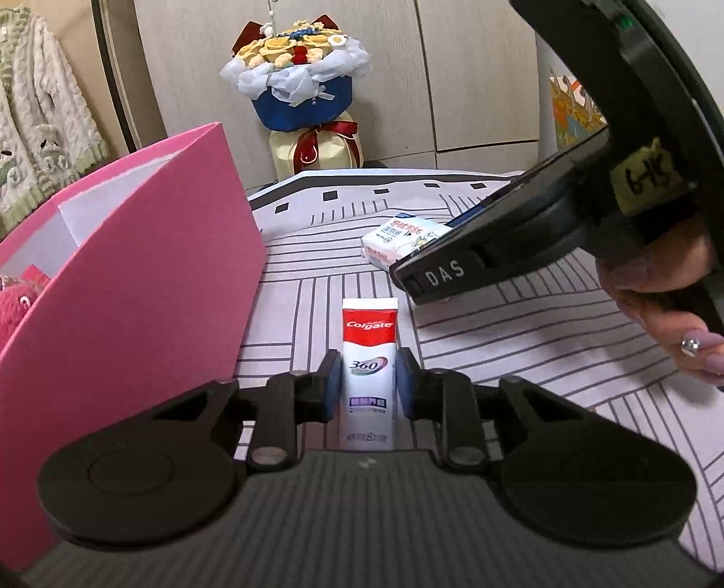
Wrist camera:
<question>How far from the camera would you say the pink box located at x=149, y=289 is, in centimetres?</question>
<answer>The pink box located at x=149, y=289 sits about 11.1 cm away.</answer>
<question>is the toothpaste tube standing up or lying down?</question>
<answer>the tube looks upright between the gripper's fingers.</answer>
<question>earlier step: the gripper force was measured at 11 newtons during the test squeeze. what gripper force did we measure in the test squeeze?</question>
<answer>11 newtons</answer>
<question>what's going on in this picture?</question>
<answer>a gripper's black jaws are around a small colgate tube on a table with a black and white line pattern, with a pink box on the left, a hand holding a black device on the right and a bouquet in the back.</answer>
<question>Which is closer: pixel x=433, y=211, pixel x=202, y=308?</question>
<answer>pixel x=202, y=308</answer>
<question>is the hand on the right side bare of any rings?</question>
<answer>no, it's wearing one</answer>
